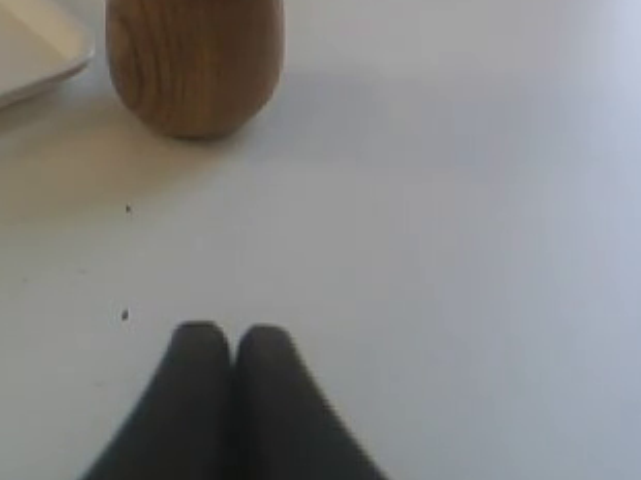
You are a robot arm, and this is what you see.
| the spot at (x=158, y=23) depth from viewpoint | 41.2 cm |
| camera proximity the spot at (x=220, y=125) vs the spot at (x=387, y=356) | The spot at (x=387, y=356) |
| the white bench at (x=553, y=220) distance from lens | 43.6 cm |
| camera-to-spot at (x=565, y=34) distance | 56.0 cm |
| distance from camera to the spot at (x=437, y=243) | 41.8 cm |
